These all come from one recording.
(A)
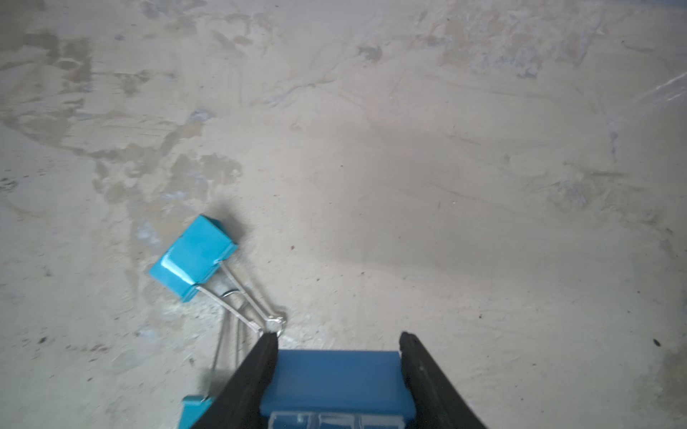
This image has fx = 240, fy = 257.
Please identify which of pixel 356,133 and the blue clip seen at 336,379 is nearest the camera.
blue clip seen at 336,379

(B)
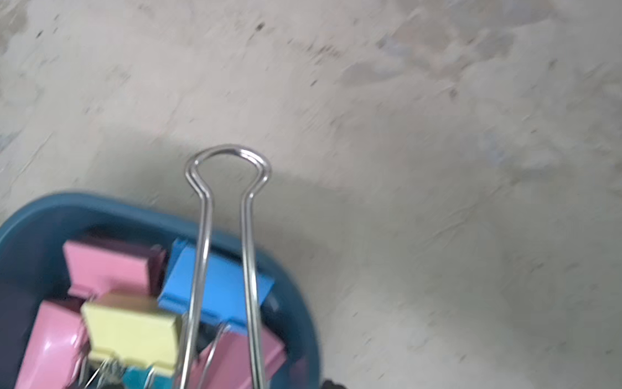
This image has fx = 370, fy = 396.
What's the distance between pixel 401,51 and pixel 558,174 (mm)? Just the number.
102

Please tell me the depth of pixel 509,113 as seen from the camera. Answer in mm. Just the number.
235

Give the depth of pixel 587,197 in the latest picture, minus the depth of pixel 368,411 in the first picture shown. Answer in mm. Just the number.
164

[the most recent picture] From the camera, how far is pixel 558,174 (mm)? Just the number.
232

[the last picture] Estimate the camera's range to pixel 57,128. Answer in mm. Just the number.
223

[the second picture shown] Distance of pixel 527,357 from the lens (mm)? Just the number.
221

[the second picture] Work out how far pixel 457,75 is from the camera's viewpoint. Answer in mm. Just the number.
237

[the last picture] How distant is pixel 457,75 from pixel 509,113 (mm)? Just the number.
33

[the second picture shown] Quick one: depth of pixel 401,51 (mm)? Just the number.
237

